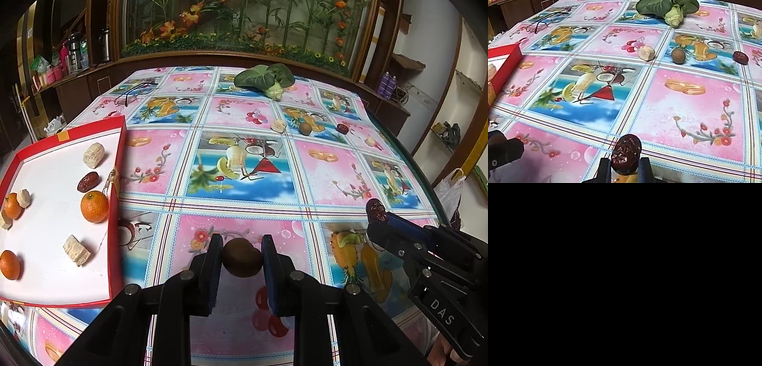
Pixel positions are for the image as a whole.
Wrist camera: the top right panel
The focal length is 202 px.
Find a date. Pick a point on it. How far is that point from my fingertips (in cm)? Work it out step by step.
Where the fingertips would meet: pixel (624, 169), depth ≈ 12.9 cm
Date: pixel (626, 154), depth ≈ 11.8 cm
Forward = object depth - fingertip depth = 11.8 - 12.9 = -1.1 cm
Right of the fingertips ≈ 0.1 cm
Down from the fingertips ≈ -1.2 cm
Straight-line distance = √(forward² + right² + down²) = √((-1.1)² + 0.1² + (-1.2)²) = 1.6 cm
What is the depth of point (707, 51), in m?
0.314
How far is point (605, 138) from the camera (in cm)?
20.5
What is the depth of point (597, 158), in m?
0.190
